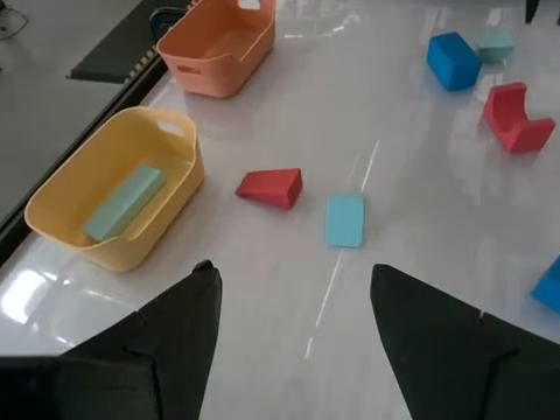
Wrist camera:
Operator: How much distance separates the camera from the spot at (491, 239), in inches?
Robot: Around 11.9 inches
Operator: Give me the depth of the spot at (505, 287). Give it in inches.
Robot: Around 10.9 inches
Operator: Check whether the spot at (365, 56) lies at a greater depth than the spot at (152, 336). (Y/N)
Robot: Y
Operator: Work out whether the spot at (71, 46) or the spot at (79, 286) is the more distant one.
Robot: The spot at (71, 46)
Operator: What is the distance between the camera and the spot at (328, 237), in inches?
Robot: Around 12.4 inches
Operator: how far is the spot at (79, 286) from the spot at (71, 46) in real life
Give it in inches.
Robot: Around 102.2 inches
